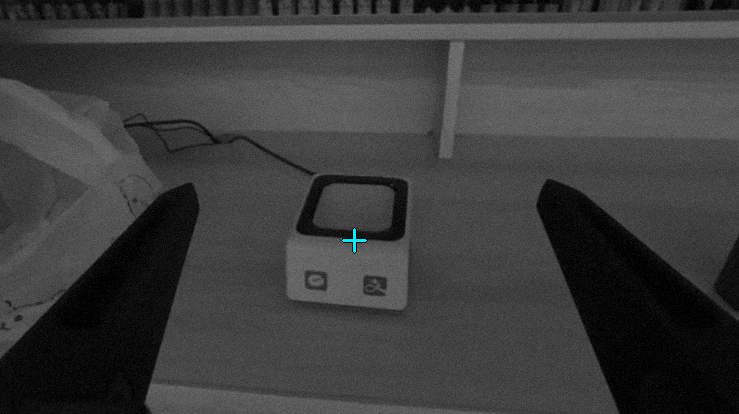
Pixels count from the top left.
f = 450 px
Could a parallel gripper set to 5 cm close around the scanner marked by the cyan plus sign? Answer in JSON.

{"estimate": false}

